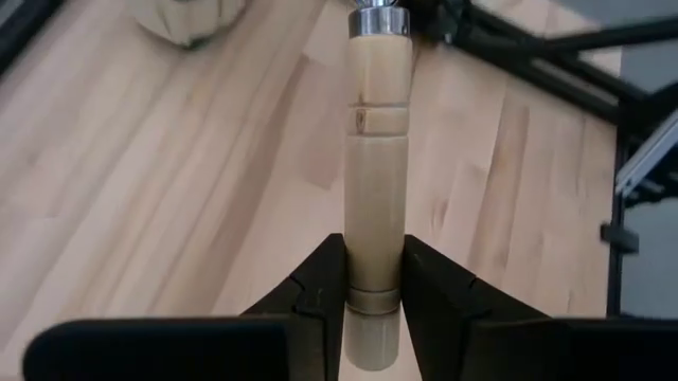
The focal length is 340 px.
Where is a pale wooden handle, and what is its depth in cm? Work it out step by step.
Position in the image: (379, 53)
Edges: (372, 313), (380, 35)
Size in pixels = sqrt((380 - 372)^2 + (313 - 35)^2) = 278 px
Physical size ≈ 7.3 cm
Distance = focal length * physical size / size in pixels = 340 * 7.3 / 278 = 8.9 cm
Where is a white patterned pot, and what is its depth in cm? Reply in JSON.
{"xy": [184, 20], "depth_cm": 33.3}
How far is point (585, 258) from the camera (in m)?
0.442
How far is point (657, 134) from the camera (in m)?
0.461
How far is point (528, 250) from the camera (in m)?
0.425
